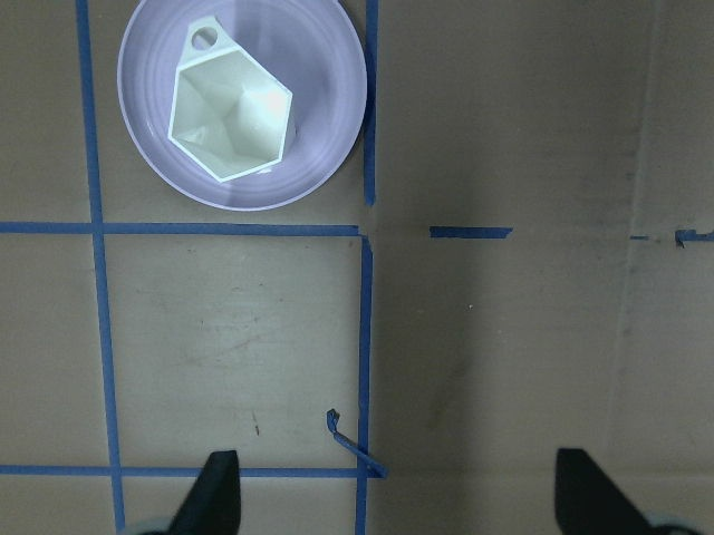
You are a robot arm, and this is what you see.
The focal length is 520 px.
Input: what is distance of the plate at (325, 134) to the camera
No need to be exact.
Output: Approximately 0.44 m.
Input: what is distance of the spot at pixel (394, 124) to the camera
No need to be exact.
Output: Approximately 0.44 m.
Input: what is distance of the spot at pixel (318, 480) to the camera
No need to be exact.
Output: Approximately 0.51 m.
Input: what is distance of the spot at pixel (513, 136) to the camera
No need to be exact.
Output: Approximately 0.45 m.
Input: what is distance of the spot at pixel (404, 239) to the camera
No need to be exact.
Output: Approximately 0.46 m.
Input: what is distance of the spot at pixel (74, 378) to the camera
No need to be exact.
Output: Approximately 0.48 m.
